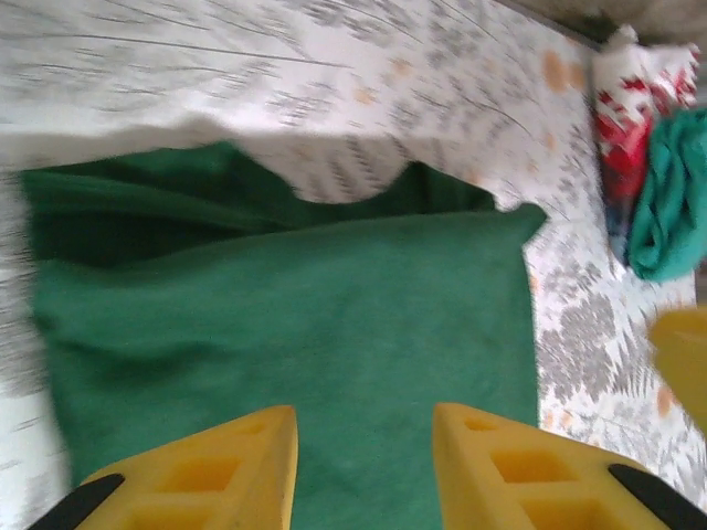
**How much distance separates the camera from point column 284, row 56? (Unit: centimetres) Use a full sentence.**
The camera is separated from point column 284, row 56 by 22.9 cm.

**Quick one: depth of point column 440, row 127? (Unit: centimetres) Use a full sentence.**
The distance from the camera to point column 440, row 127 is 29.8 cm.

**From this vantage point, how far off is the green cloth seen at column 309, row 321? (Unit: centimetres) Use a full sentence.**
Seen from the camera, the green cloth seen at column 309, row 321 lies at a depth of 17.8 cm.

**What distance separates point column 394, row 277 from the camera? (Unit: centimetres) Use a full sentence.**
From the viewpoint of this photo, point column 394, row 277 is 19.1 cm away.

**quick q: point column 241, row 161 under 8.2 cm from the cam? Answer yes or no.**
No.

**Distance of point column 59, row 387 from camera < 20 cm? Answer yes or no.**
Yes.

